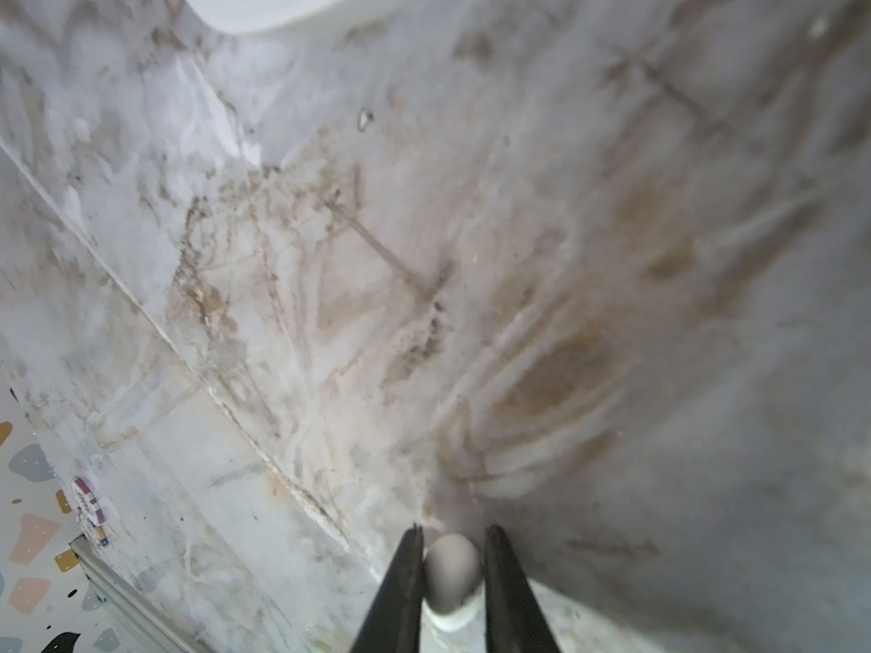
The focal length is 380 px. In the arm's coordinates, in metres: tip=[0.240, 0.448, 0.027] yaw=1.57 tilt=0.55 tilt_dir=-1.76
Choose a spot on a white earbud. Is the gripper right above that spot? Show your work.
White earbud: at (452, 576)
Spot straight below the gripper: (456, 549)
Gap right in the image ≈ 0.001 m
Gap up in the image ≈ -0.003 m
Image right, in the arm's axes = (cos(yaw), sin(yaw)) = (cos(1.57), sin(1.57)) = (0.001, 1.000)
Image up, in the arm's axes = (-sin(yaw), cos(yaw)) = (-1.000, 0.001)
Move = gap right · image right + gap up · image up = 0.001 · (0.001, 1.000) + (-0.003) · (-1.000, 0.001) = (0.003, 0.001) m
New position = tip + move = (0.240, 0.448) + (0.003, 0.001) = (0.243, 0.449) m
Length of the move = √(0.003² + 0.001²) = 0.003 m
Lined up (within 0.02 m)? 0.003 < 0.02, so yes
